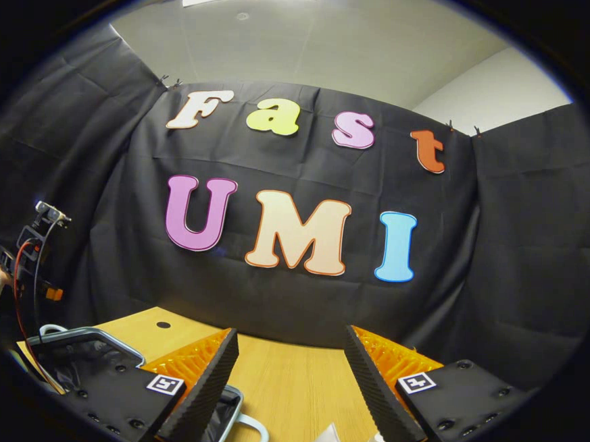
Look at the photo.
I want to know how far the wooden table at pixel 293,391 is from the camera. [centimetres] 41.2
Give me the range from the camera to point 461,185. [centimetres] 87.9
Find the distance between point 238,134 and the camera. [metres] 0.866
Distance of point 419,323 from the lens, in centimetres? 75.8
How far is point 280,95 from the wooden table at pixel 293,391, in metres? 1.391
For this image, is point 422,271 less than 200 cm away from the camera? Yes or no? yes
